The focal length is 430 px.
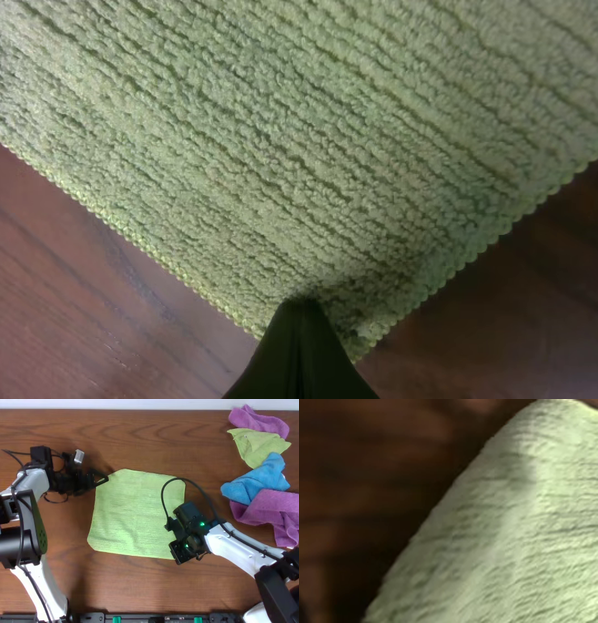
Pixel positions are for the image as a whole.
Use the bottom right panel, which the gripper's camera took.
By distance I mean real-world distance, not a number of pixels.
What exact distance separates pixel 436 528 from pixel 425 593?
0.059ft

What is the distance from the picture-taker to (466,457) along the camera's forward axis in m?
0.145

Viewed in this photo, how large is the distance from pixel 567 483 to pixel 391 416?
0.250 ft

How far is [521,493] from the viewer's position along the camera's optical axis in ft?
0.441

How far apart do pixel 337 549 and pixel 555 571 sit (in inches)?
3.35

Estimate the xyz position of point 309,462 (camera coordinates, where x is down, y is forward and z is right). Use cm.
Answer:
(-1.2, 11.3, -3.3)

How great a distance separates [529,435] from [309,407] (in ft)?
0.214

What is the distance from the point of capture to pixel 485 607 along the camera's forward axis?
0.139 m

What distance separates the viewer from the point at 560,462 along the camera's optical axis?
0.159 m

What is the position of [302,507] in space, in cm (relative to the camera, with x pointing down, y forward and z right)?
(-0.1, 11.2, -3.4)

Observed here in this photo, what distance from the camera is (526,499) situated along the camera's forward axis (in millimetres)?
139

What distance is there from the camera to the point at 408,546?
12.2cm

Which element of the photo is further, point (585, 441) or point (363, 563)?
point (585, 441)

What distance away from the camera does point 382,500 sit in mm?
125

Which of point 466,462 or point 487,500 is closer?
point 487,500

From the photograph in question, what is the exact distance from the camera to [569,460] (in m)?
0.166

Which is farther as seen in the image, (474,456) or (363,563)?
(474,456)
